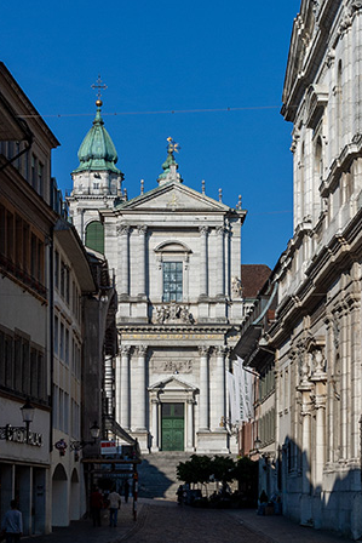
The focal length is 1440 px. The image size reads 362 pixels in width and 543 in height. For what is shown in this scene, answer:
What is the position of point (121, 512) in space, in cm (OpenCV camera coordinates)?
(-266, 1079, 6530)

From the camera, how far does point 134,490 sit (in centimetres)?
5702

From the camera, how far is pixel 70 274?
55.9m

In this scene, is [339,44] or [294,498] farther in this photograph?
[294,498]

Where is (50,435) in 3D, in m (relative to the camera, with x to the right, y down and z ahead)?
(-4.12, 5.17, 45.81)

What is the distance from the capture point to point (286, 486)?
201 ft

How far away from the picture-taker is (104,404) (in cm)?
7239

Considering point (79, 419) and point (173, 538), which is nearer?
point (173, 538)

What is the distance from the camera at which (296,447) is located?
57899 mm

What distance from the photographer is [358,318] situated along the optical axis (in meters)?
41.5

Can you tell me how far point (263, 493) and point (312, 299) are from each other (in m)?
18.2

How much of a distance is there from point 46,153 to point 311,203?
11.6m

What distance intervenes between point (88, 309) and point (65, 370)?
10.7m

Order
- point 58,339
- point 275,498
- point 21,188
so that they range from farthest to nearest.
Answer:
1. point 275,498
2. point 58,339
3. point 21,188

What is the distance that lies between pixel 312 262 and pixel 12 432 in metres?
14.7

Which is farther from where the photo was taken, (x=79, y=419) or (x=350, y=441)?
(x=79, y=419)

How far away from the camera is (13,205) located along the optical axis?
40387mm

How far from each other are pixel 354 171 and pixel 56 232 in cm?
1125

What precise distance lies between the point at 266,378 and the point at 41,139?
109ft

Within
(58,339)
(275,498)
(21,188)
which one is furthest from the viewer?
(275,498)

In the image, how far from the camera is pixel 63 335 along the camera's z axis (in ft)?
172

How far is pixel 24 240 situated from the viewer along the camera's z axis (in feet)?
139

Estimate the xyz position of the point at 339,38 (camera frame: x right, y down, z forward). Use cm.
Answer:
(498, -732, 4508)
